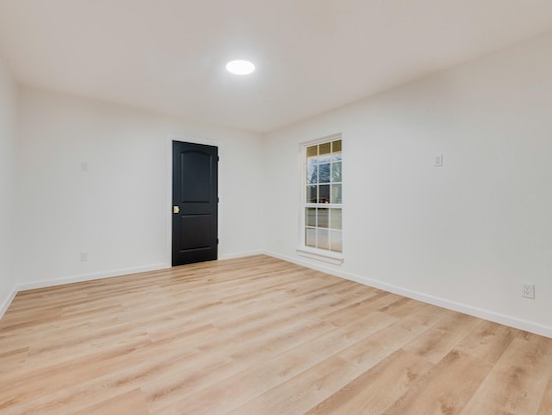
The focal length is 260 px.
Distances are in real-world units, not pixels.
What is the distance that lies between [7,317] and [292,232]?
12.2 ft

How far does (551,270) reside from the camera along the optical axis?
7.23ft

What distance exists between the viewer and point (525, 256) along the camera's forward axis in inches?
91.3

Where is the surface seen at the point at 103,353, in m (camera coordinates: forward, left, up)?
(1.80, 1.23, -1.03)

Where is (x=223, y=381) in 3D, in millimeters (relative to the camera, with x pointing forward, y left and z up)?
(1559, 322, -1044)

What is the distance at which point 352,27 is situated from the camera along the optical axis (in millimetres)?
2099

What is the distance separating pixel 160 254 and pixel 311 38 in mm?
3528

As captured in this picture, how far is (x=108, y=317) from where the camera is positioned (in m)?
2.35

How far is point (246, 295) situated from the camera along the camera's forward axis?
118 inches

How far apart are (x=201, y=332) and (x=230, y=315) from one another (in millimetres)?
380

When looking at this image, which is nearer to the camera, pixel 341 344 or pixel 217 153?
pixel 341 344

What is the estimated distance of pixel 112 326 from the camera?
2183 mm

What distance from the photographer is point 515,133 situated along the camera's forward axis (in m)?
2.36

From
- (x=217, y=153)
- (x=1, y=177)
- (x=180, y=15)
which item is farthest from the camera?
(x=217, y=153)

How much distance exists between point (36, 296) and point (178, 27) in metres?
3.17

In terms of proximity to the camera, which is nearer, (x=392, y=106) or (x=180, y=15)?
(x=180, y=15)

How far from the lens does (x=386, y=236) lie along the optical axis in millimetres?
3299

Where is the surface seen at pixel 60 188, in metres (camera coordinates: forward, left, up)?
(3.20, 2.75, 0.24)

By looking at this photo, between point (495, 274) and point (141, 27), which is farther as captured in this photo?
point (495, 274)

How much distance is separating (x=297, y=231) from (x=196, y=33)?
3268 mm

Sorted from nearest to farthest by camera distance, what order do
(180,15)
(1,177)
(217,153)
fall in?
(180,15) < (1,177) < (217,153)

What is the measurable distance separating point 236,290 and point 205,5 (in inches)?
109

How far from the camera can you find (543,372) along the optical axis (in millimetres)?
1751
